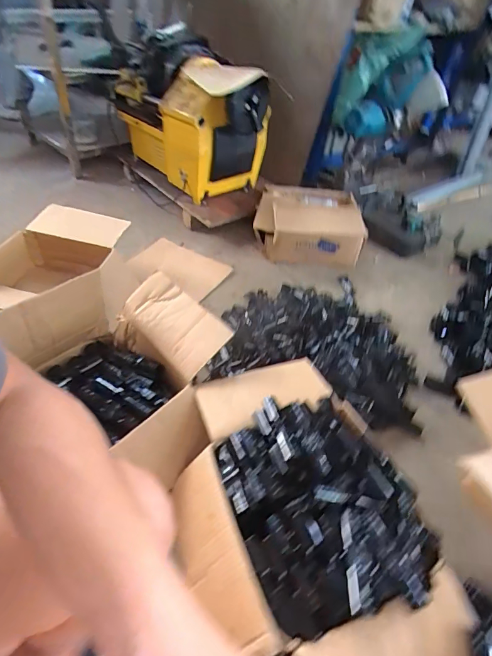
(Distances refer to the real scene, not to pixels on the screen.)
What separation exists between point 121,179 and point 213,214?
56.0cm

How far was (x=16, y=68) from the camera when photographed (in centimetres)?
160.3

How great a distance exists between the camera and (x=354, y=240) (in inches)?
49.85

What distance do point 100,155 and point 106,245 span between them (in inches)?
34.59

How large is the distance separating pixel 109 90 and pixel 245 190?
0.682 m

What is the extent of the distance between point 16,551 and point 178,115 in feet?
4.332

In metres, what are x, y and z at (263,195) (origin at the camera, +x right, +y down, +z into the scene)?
(0.064, -0.493, 1.454)

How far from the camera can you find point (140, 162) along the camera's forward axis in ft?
5.414

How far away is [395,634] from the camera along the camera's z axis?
52.1cm

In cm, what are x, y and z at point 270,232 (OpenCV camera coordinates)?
(8.1, -31.0, 127.2)

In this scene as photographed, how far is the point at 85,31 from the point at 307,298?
81.55 inches

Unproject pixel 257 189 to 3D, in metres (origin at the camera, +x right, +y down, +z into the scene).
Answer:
(0.045, -0.543, 1.524)

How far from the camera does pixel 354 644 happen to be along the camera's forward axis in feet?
1.678

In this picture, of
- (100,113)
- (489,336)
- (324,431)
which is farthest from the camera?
(100,113)

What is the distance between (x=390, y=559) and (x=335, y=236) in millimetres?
956

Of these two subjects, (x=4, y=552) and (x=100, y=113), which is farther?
(x=100, y=113)

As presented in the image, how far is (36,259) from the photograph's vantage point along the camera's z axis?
3.743 feet

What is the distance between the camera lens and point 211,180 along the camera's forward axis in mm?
1431

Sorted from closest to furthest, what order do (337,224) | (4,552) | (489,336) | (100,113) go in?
(4,552) < (489,336) < (337,224) < (100,113)

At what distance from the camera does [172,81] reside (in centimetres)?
134.6

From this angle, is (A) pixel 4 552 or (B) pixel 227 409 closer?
(A) pixel 4 552

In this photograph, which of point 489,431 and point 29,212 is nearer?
point 489,431

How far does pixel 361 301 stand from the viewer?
128.3 cm
